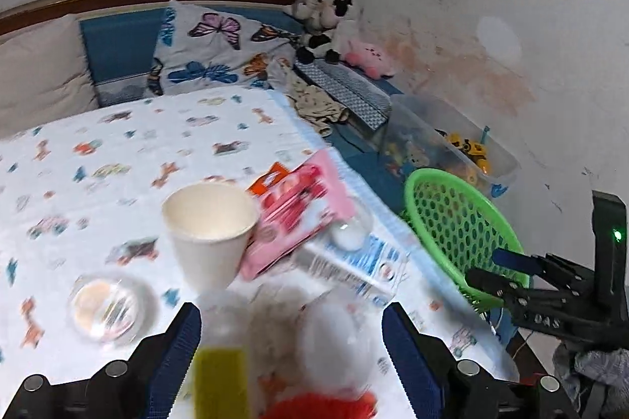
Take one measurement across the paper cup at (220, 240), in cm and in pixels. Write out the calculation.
Actual size ~ 9.1 cm
Opposite edges: (200, 182), (233, 279)
Apparent size = sqrt((233 - 200)**2 + (279 - 182)**2) = 102 px
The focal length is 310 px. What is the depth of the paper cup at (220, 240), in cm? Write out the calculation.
Distance from the camera = focal length * actual size / apparent size = 310 * 9.1 / 102 = 27.7 cm
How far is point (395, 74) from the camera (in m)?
1.15
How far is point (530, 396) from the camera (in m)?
0.06
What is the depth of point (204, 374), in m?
0.18
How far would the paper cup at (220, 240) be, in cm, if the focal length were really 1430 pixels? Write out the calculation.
Distance from the camera = focal length * actual size / apparent size = 1430 * 9.1 / 102 = 127.6 cm
